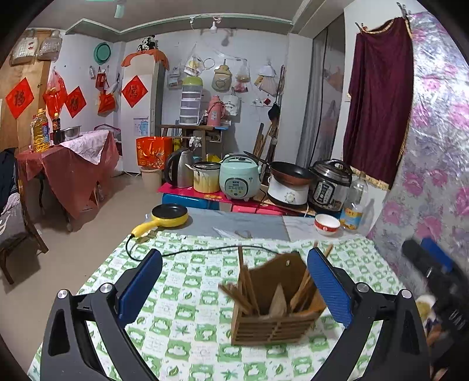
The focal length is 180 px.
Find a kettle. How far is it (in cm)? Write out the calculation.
Position in the image: (181, 178)
Opposite edges: (164, 167), (188, 167)
Span in the image = 188 - 164 = 24 px
Real span ≈ 13.4 cm
Depth = focal length * real span / span in the image = 180 * 13.4 / 24 = 100.5 cm
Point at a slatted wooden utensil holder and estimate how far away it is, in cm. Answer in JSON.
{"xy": [253, 330], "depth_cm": 24.0}
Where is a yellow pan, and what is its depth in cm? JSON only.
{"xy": [165, 214], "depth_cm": 65.9}
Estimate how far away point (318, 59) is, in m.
1.584
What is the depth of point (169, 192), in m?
0.975
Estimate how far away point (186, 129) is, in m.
1.913
